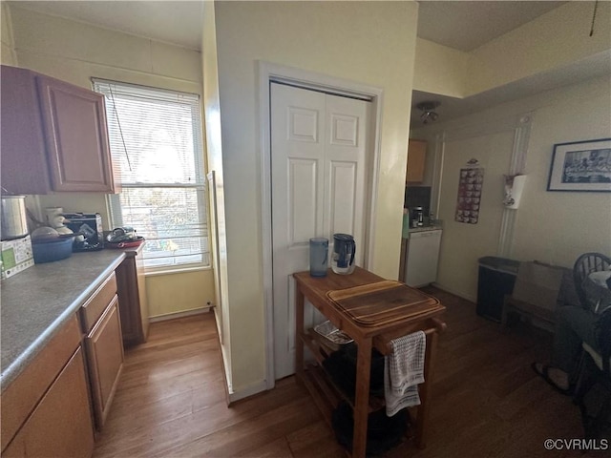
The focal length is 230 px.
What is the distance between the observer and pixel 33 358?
0.72 m

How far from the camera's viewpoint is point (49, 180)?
1.53m

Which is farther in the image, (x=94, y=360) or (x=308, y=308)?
(x=308, y=308)

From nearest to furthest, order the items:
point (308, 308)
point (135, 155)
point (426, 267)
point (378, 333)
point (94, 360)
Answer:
point (378, 333) → point (94, 360) → point (308, 308) → point (135, 155) → point (426, 267)

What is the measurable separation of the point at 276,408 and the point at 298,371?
0.87ft

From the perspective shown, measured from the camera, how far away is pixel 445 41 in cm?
212

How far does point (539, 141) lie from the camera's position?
2.34 meters

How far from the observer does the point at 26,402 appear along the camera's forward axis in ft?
2.37

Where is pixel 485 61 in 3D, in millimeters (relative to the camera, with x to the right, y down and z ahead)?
(1720, -1602, 2178)

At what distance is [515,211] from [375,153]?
2037 millimetres

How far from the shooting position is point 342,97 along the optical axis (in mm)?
1617

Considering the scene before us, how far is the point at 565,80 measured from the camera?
201 cm

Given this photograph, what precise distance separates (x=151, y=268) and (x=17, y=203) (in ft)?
4.32

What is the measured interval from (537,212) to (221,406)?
3.41m

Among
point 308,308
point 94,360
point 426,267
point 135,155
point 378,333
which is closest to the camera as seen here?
point 378,333

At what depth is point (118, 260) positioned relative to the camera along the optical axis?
1.63 metres

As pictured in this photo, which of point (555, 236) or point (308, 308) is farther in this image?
point (555, 236)

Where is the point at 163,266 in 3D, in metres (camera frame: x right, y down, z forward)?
(-1.56, 0.41, 2.50)

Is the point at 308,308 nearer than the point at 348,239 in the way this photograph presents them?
No

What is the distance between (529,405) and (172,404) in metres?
2.42

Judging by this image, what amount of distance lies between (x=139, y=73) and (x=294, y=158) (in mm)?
1902

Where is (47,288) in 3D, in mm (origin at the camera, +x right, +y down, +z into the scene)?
(-1259, 291, 1110)

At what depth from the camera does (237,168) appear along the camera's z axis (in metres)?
1.36
